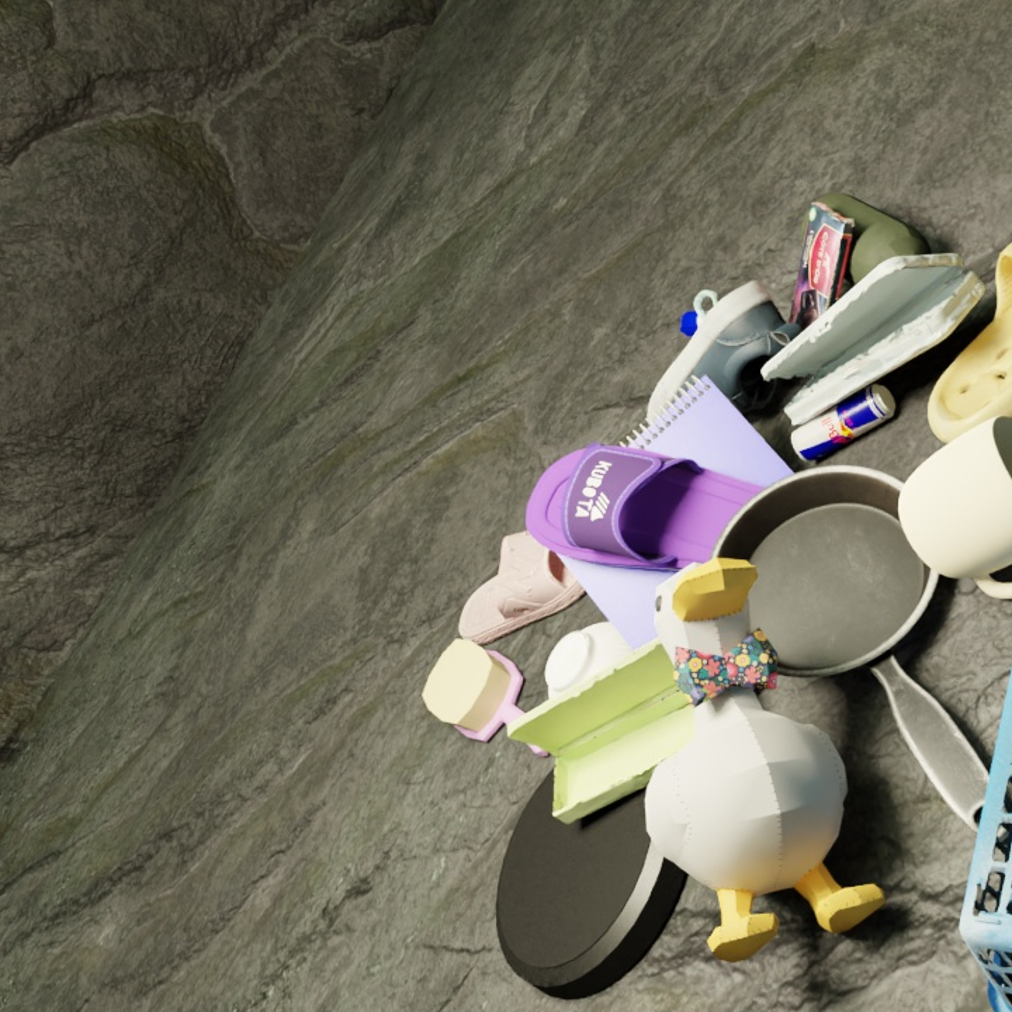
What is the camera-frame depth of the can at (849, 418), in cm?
113.4
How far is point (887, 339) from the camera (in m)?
1.06
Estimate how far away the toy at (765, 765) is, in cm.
90.5
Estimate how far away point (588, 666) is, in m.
1.16
